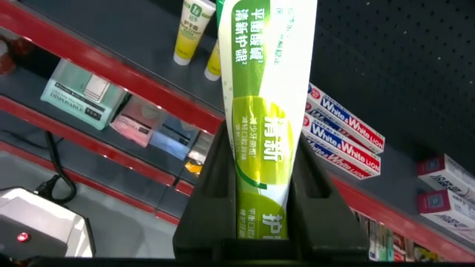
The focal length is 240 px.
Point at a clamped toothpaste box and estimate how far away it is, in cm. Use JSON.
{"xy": [332, 145], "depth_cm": 40.6}
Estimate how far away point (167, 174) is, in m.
0.76
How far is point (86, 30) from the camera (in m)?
0.35
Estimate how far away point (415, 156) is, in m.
0.57
